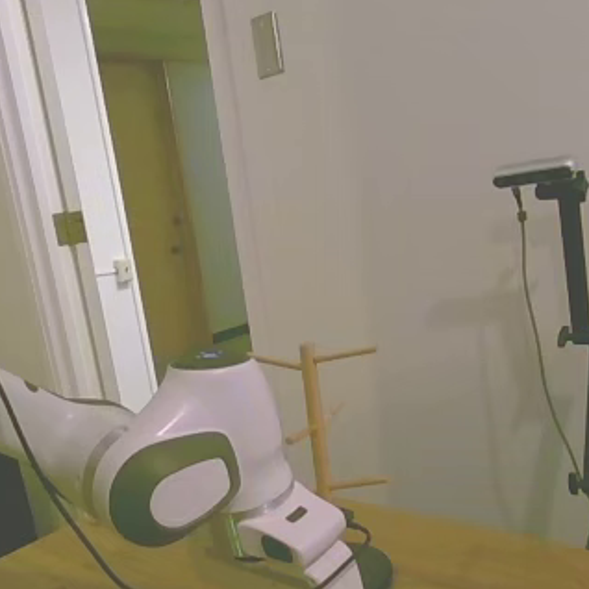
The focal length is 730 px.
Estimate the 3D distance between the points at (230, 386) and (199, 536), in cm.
20.2
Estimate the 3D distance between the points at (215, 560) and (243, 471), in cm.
15.4
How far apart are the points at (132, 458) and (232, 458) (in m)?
0.08
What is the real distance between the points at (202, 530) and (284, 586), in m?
0.10
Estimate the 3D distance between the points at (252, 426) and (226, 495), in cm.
6.1
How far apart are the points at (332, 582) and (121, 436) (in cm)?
21.4
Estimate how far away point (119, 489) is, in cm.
54.3
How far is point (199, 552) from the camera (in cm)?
73.5
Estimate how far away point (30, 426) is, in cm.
60.4
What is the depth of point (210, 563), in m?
0.73
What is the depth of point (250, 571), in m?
0.69
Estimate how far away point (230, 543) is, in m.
0.64
